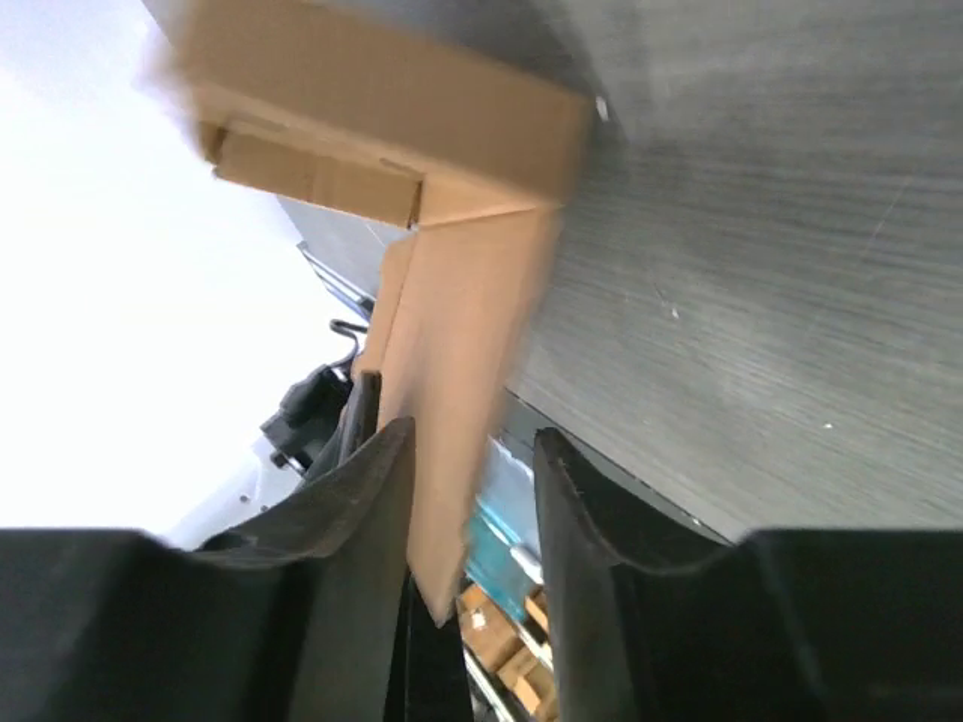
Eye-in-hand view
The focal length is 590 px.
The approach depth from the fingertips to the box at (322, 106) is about 3 cm.
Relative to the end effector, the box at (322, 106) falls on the left.
